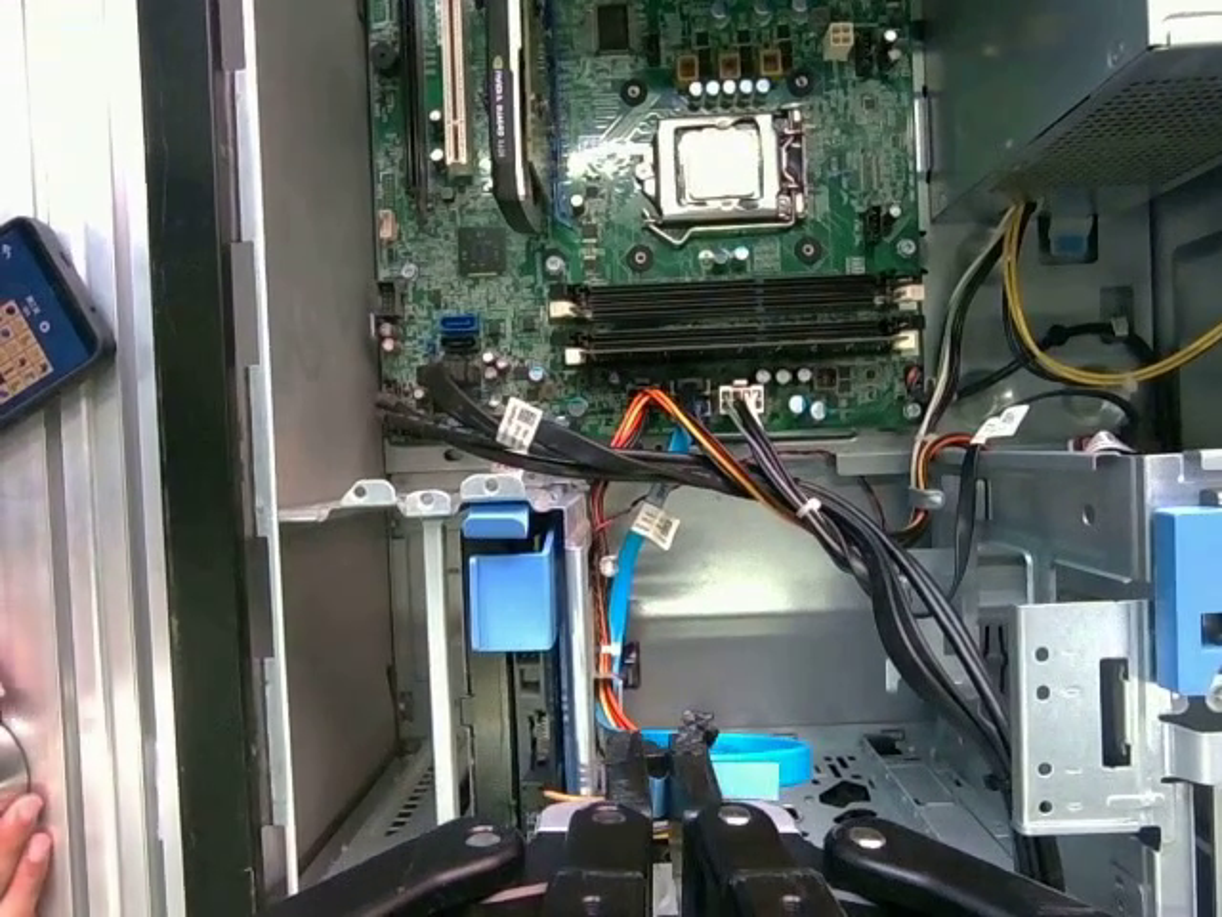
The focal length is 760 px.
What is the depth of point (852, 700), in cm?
35.7
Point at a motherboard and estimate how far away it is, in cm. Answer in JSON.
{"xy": [634, 191], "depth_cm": 33.8}
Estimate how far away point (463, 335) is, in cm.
33.7
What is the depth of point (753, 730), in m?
0.358
